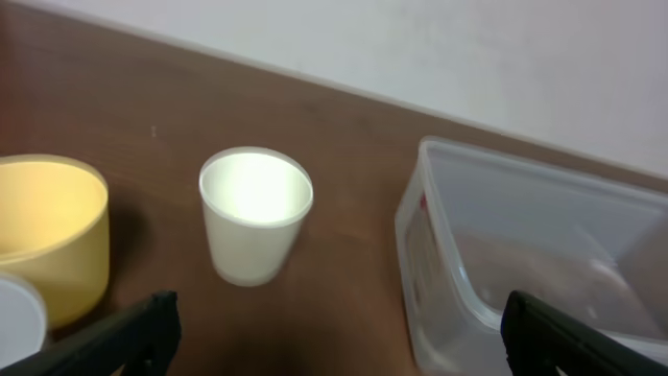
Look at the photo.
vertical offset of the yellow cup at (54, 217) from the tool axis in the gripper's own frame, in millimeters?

Move the gripper 43 millimeters down.

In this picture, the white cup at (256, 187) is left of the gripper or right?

Left, as far as I can tell.

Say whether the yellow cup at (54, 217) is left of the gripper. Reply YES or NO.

YES

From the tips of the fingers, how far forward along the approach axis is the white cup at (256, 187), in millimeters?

About 175 millimeters.

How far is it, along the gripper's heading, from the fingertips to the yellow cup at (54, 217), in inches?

5 inches ahead.

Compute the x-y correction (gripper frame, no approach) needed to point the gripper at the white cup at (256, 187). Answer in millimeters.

Move 64 millimeters left and 47 millimeters down.

